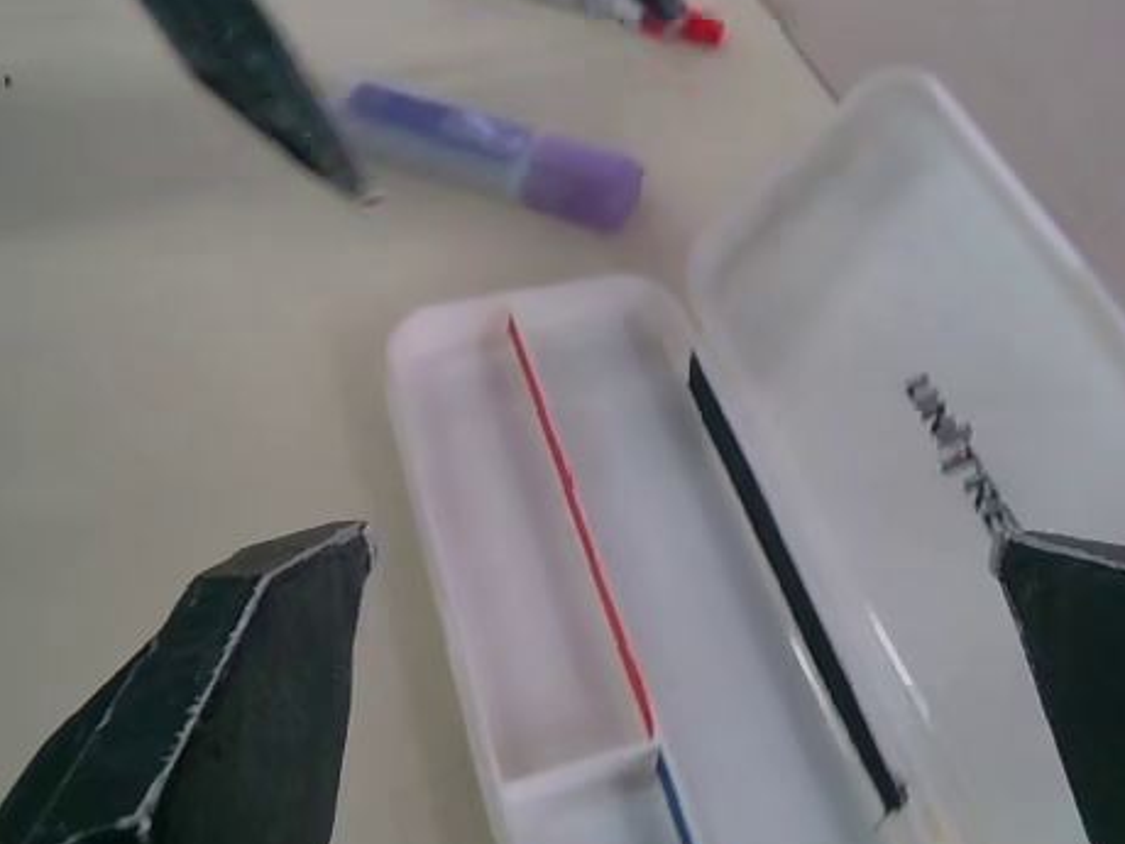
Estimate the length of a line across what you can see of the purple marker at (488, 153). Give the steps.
Real span ≈ 2.5 cm
Opposite edges: (479, 188), (499, 118)
Apparent span = √((499 - 479)² + (188 - 118)²) = 73 px
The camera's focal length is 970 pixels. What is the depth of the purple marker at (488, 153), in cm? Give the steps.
Distance from the camera = focal length × real span / apparent span = 970 × 2.5 / 73 = 33.2 cm
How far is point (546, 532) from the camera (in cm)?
25.3
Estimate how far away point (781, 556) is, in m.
0.25
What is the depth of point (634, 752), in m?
0.22
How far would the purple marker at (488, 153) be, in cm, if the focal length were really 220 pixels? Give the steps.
Distance from the camera = focal length × real span / apparent span = 220 × 2.5 / 73 = 7.5 cm
